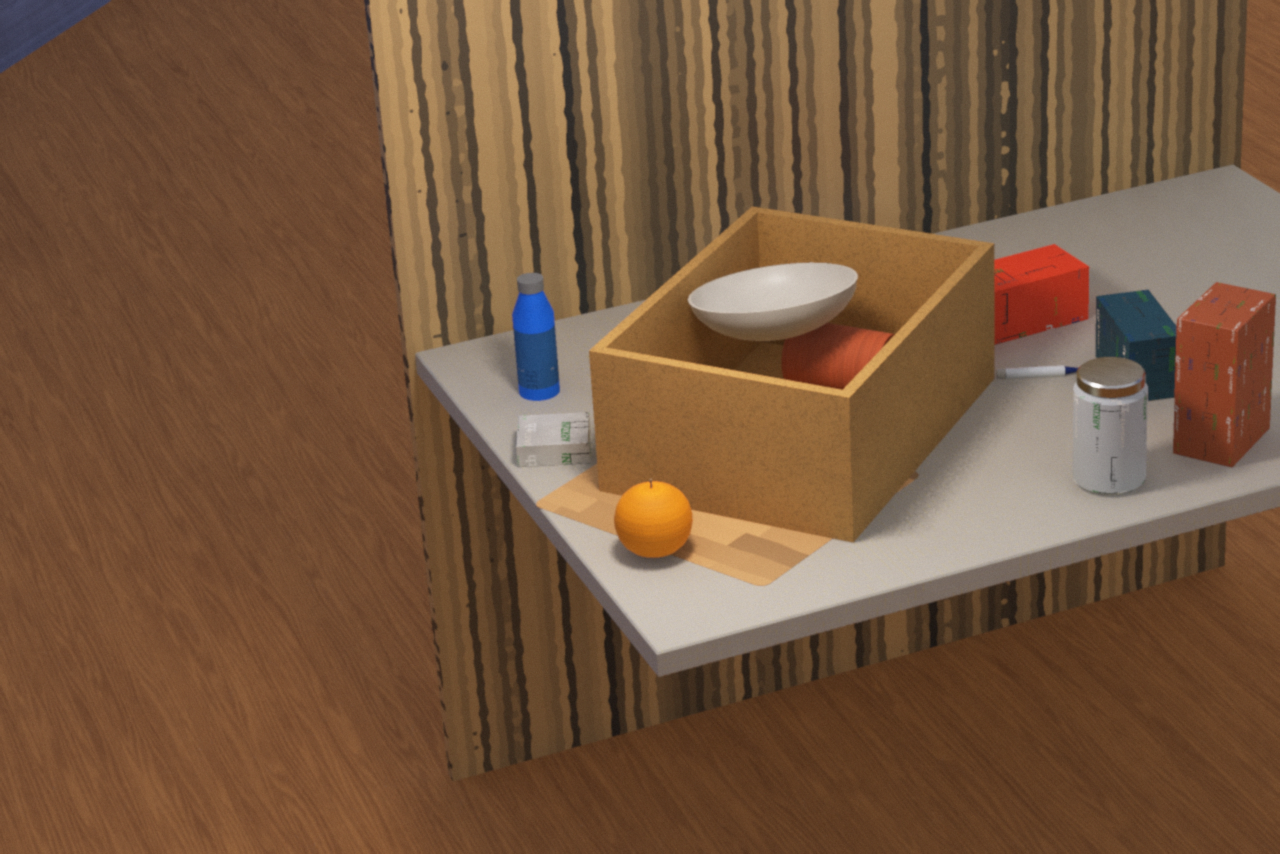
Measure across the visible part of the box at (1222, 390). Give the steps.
Physical size ~ 19.4 cm
Endpoints: (1219, 464), (1227, 284)
Size in pixels = sqrt((1227 - 1219)**2 + (464 - 284)**2) = 180 px
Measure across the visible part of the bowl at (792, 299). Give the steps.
Physical size ~ 17.4 cm
Endpoints: (695, 314), (854, 291)
Size in pixels = sqrt((854 - 695)**2 + (314 - 291)**2) = 161 px
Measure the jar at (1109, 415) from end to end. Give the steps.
Physical size ~ 14.6 cm
Endpoints: (1109, 495), (1110, 357)
Size in pixels = sqrt((1110 - 1109)**2 + (495 - 357)**2) = 138 px
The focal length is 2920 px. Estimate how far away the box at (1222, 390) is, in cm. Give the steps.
Depth = focal length * physical size / size in pixels = 2920 * 19.4 / 180 = 314.7 cm
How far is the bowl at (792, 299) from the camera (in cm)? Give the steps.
Depth = focal length * physical size / size in pixels = 2920 * 17.4 / 161 = 315.6 cm
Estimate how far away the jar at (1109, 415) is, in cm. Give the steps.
Depth = focal length * physical size / size in pixels = 2920 * 14.6 / 138 = 308.9 cm
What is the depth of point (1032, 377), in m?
3.34
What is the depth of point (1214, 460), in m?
3.13
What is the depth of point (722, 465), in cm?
306.7
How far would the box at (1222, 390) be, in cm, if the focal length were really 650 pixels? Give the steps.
Depth = focal length * physical size / size in pixels = 650 * 19.4 / 180 = 70.1 cm
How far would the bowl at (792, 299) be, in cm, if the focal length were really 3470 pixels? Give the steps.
Depth = focal length * physical size / size in pixels = 3470 * 17.4 / 161 = 375.0 cm
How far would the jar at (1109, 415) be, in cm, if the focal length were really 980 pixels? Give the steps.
Depth = focal length * physical size / size in pixels = 980 * 14.6 / 138 = 103.7 cm
